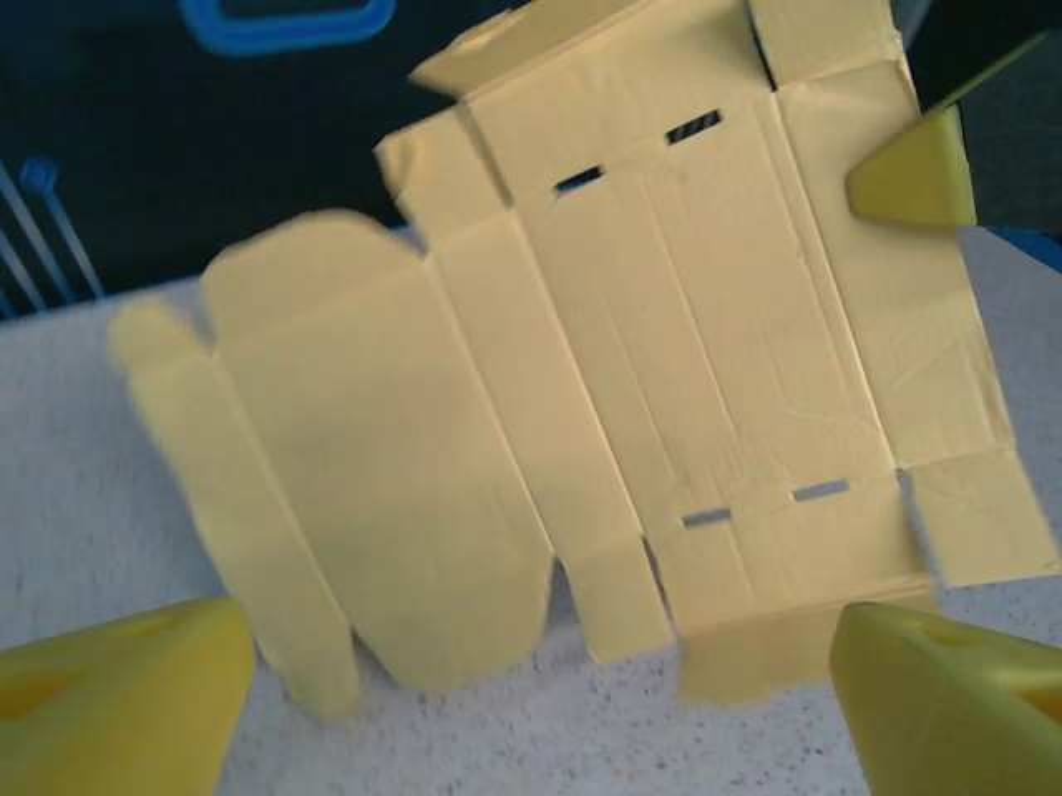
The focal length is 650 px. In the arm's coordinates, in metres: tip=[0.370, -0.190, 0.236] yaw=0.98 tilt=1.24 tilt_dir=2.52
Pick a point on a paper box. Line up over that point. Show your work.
Paper box: pixel (664, 380)
Spot straight below the gripper: below the picture
Error right in the picture: about 0.052 m
Error up in the picture: about 0.131 m
Picture right, in the arm's axes = (cos(yaw), sin(yaw)) = (cos(0.98), sin(0.98)) = (0.557, 0.830)
Picture up, in the arm's axes = (-sin(yaw), cos(yaw)) = (-0.830, 0.557)
Move = error right * picture right + error up * picture up = 0.052 * (0.557, 0.830) + 0.131 * (-0.830, 0.557) = (-0.080, 0.116) m
Target = tip + move = (0.370, -0.190) + (-0.080, 0.116) = (0.290, -0.074) m
Distance to move = sqrt((-0.080)^2 + 0.116^2) = 0.141 m
Lined up to begin with (within 0.02 m)? 0.141 >= 0.02, so no
